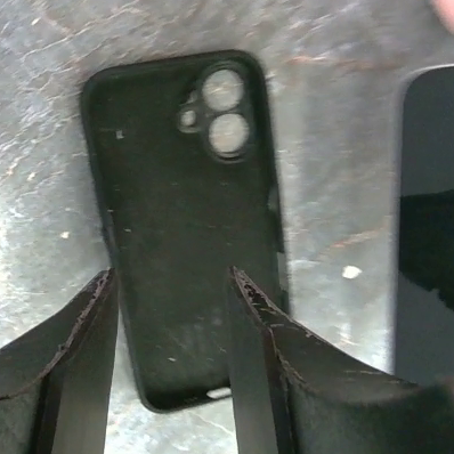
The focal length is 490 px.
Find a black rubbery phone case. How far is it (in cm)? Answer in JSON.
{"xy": [184, 209], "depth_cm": 21.0}
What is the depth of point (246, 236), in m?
0.219
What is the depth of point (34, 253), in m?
0.203
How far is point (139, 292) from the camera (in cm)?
21.4
